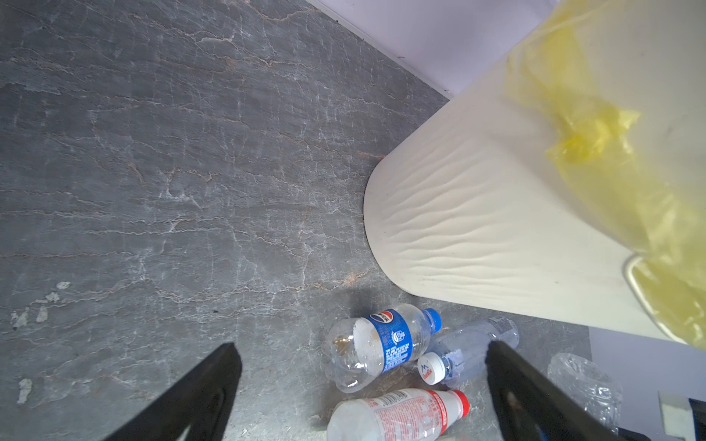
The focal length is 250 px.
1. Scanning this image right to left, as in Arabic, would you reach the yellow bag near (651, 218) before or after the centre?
before
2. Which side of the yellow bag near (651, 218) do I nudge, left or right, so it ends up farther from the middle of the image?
left
